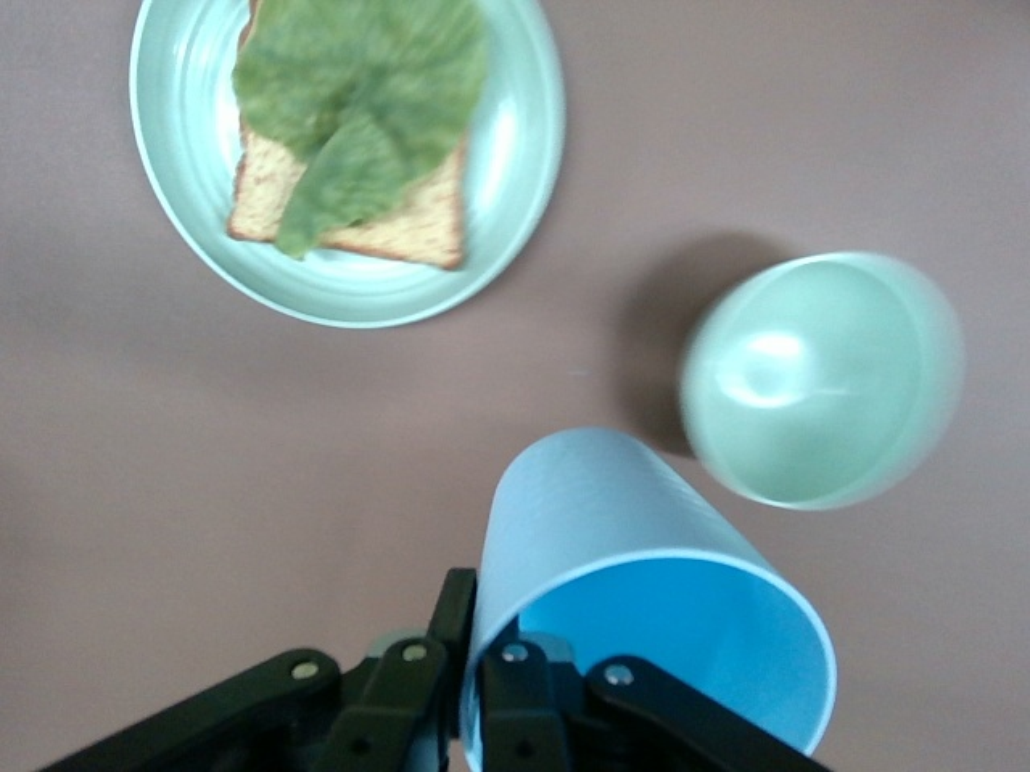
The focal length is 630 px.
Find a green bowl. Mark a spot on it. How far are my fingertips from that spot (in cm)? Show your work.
Where the fingertips would meet: pixel (480, 628), depth ≈ 16.4 cm
Green bowl: pixel (821, 385), depth ≈ 35.4 cm
Forward = object depth - fingertip depth = 35.4 - 16.4 = 19.0 cm
Right of the fingertips ≈ 18.2 cm
Down from the fingertips ≈ -6.7 cm
Distance = sqrt(forward^2 + right^2 + down^2) = sqrt(19.0^2 + 18.2^2 + (-6.7)^2) = 27.2 cm
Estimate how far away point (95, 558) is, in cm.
36.7
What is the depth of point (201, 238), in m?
0.305
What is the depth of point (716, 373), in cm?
34.1
